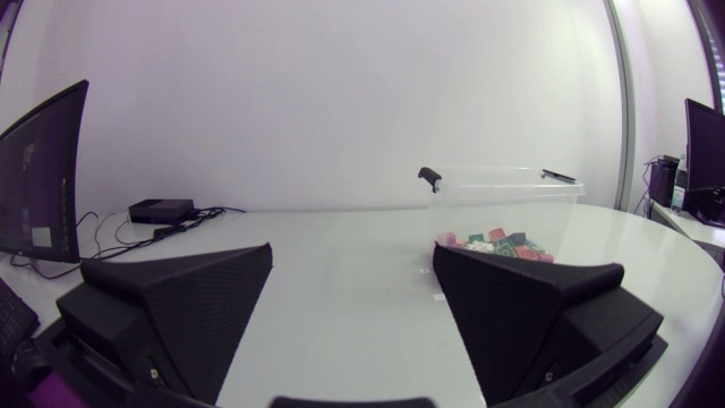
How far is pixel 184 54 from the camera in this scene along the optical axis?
0.68m

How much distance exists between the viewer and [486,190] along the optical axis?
31.0cm

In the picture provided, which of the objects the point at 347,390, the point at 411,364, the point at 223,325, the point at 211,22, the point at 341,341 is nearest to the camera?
the point at 223,325

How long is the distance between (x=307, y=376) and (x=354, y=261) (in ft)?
0.92

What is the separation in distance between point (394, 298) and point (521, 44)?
0.96m

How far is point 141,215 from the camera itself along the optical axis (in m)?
0.64

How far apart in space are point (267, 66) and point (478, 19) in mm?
733

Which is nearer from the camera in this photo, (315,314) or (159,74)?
(315,314)

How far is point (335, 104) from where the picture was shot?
744 millimetres

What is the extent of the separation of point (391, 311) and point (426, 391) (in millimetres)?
147

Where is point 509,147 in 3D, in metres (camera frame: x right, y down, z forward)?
(0.557, -0.131, 0.783)

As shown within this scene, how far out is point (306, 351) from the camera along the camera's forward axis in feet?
0.85

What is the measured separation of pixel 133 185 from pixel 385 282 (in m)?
1.03

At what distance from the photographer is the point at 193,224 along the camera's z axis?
0.65 metres

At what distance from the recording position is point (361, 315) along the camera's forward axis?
32.9 centimetres

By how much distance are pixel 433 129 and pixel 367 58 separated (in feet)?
0.99

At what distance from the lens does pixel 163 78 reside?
27.12 inches

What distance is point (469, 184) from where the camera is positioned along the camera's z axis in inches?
18.94

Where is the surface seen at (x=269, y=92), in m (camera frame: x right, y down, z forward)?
(-0.255, -0.285, 0.726)

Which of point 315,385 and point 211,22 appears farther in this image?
point 211,22

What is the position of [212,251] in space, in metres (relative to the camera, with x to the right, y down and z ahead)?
(-0.319, 0.151, 0.513)

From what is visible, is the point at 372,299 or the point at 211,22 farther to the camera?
the point at 211,22

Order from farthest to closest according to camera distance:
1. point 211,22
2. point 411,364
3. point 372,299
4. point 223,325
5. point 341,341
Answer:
point 211,22 > point 372,299 > point 341,341 > point 411,364 > point 223,325
